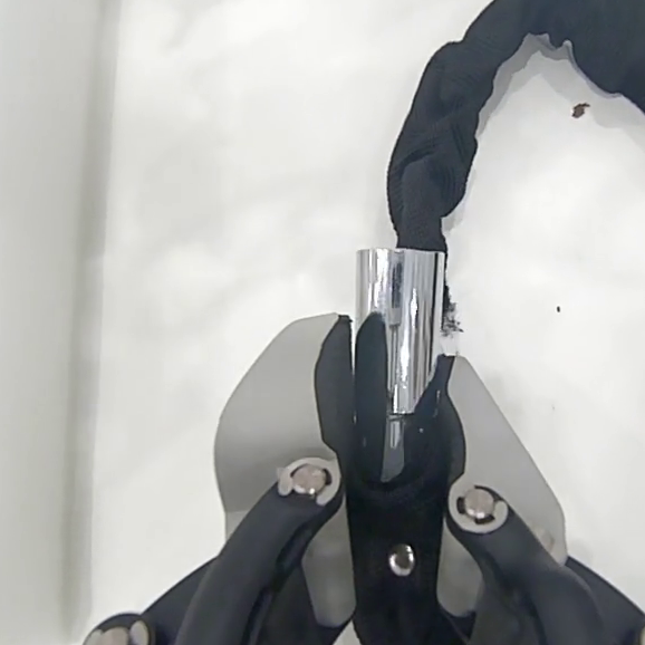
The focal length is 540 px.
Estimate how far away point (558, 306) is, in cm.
15.5
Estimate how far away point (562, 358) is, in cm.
15.2
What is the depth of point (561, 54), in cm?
17.6
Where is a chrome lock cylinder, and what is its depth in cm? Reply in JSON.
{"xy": [400, 310], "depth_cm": 11.6}
